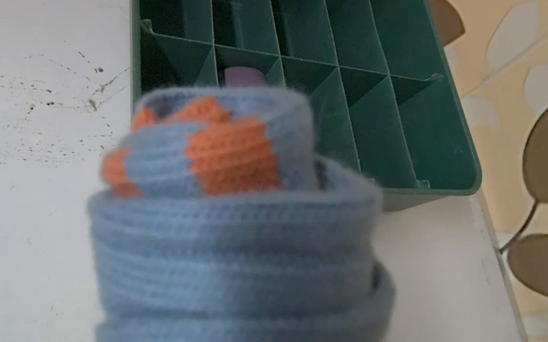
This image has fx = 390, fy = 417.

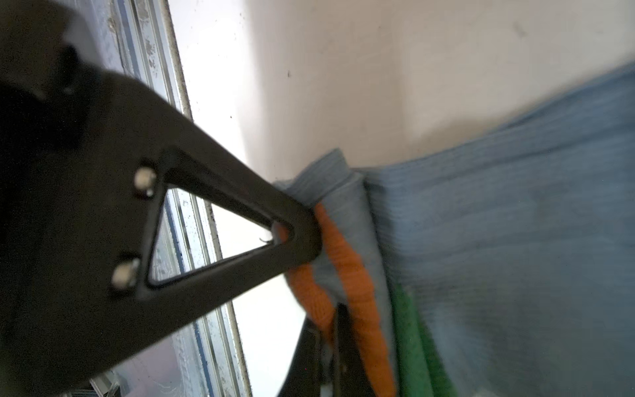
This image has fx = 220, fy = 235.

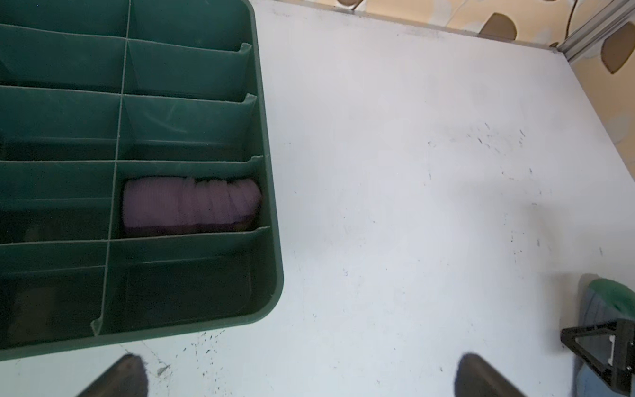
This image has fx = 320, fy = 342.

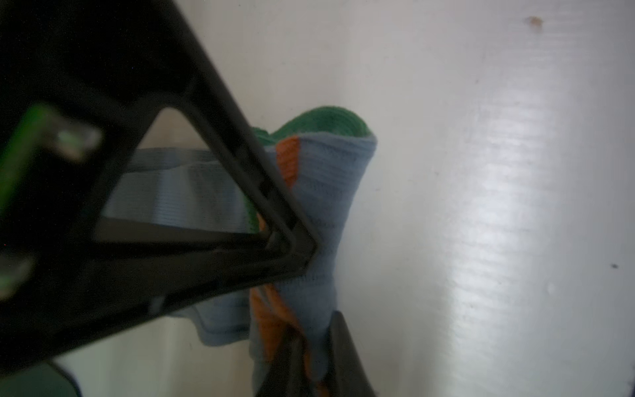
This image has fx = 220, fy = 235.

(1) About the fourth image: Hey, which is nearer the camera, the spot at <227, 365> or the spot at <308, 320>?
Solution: The spot at <308, 320> is nearer the lens.
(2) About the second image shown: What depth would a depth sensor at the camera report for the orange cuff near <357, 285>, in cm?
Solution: Close to 8.2cm.
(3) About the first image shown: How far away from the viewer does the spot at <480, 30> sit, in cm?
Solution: The camera is 54.1cm from the spot at <480, 30>.
